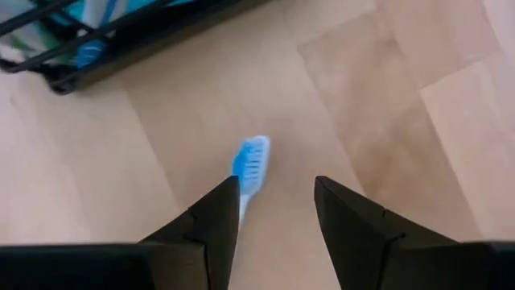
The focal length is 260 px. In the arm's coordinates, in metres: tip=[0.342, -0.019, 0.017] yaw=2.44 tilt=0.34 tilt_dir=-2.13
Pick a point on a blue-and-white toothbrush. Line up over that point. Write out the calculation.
Blue-and-white toothbrush: at (250, 164)
Spot straight below the gripper: (279, 176)
Error right in the picture ~ -0.014 m
Error up in the picture ~ 0.008 m
Picture right, in the arm's axes = (cos(yaw), sin(yaw)) = (cos(2.44), sin(2.44)) = (-0.764, 0.645)
Picture up, in the arm's axes = (-sin(yaw), cos(yaw)) = (-0.645, -0.764)
Move = error right * picture right + error up * picture up = -0.014 * (-0.764, 0.645) + 0.008 * (-0.645, -0.764) = (0.006, -0.015) m
New position = tip + move = (0.342, -0.019) + (0.006, -0.015) = (0.348, -0.034) m
Distance to move = sqrt(0.006**2 + (-0.015)**2) = 0.016 m
Lined up to begin with (within 0.02 m)? 0.016 < 0.02, so yes
